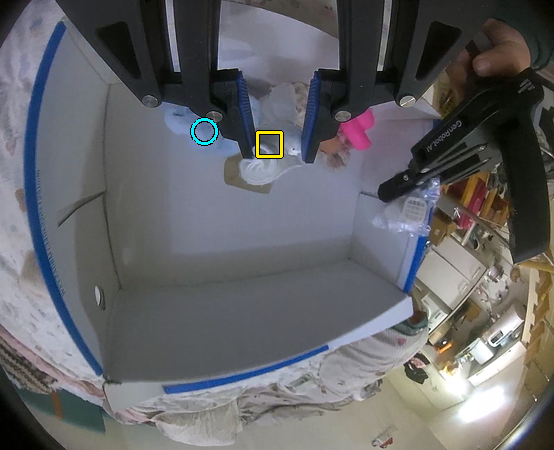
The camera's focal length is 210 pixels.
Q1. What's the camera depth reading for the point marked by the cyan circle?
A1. approx. 15 cm

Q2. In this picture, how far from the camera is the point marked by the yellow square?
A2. approx. 12 cm

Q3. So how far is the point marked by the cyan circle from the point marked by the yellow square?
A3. approx. 7 cm

